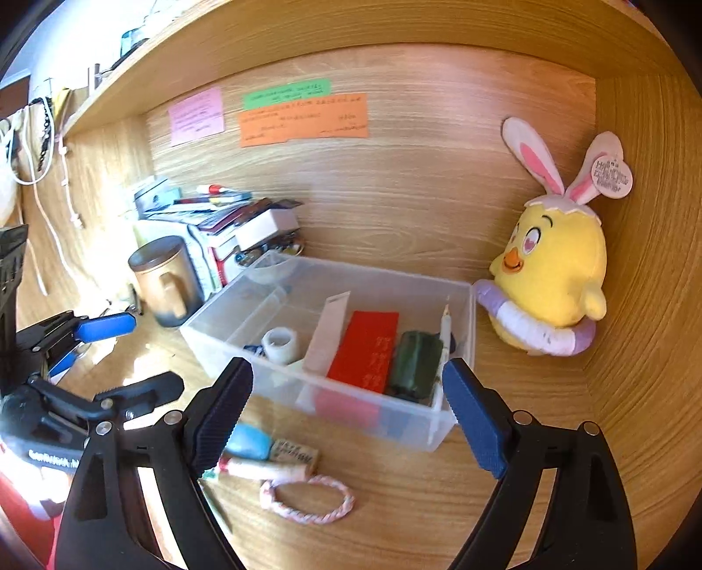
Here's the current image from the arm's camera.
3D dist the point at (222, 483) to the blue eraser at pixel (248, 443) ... 5.6 cm.
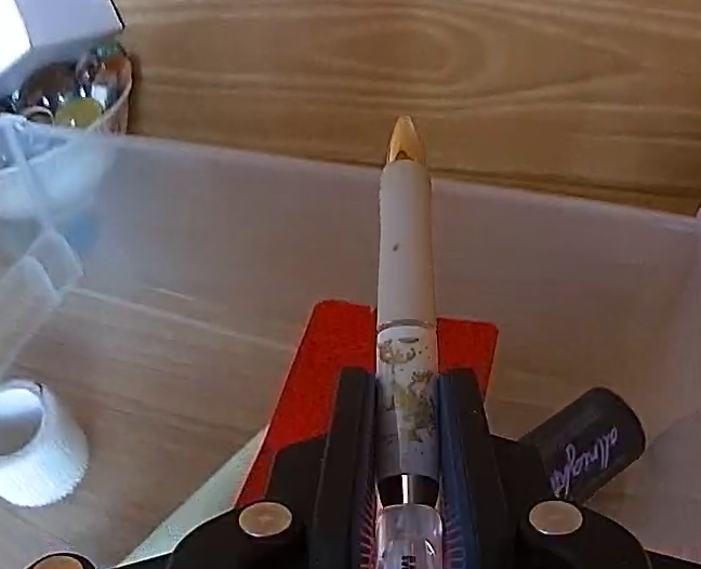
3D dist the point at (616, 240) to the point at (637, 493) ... 7.2 cm.
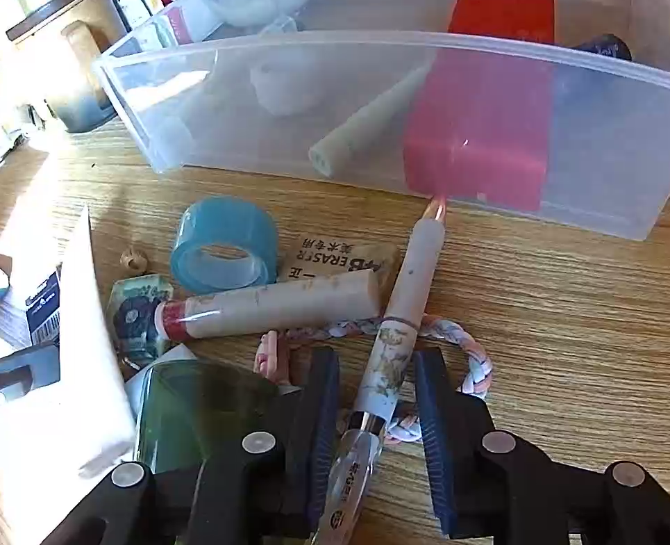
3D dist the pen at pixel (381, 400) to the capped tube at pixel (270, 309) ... 4.7 cm.
